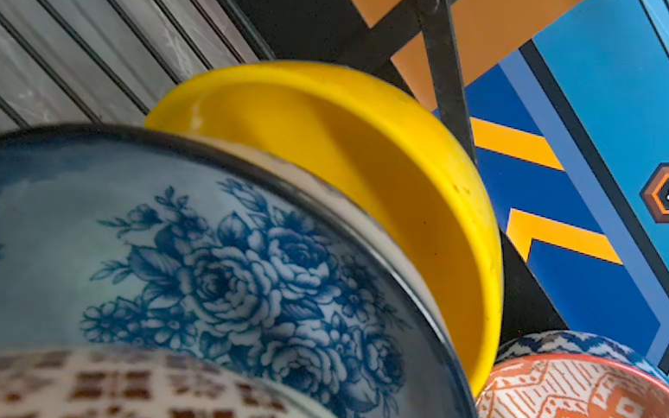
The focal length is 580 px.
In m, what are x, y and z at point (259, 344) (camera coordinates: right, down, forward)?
(-0.018, 0.033, 0.155)

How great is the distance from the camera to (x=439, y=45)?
0.709ft

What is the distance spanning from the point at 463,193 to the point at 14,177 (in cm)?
8.6

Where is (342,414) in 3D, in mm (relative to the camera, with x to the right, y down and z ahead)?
(3, 50, 149)

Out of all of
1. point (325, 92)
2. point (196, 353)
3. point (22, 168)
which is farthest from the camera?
point (196, 353)

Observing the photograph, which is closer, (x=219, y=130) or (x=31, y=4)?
(x=219, y=130)

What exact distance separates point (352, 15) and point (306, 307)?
5.13 inches

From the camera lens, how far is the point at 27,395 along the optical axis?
6.4 centimetres

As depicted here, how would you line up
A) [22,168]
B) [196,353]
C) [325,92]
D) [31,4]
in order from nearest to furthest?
[22,168] < [325,92] < [196,353] < [31,4]

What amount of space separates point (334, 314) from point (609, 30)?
285 mm

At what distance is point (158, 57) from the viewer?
0.252 metres

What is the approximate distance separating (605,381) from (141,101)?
21.4 cm

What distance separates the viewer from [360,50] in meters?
0.238

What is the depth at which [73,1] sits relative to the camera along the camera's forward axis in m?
0.239

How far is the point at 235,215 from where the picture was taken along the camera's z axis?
138mm

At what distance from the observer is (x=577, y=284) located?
42.2 centimetres

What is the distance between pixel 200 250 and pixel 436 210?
0.185 ft

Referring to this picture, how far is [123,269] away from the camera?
0.150m

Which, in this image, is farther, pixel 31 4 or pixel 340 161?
pixel 31 4

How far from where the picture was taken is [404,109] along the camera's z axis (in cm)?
14.3

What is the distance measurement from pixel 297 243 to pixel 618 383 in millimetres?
172

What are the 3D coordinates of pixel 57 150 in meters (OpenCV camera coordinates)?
(-0.041, -0.008, 0.103)
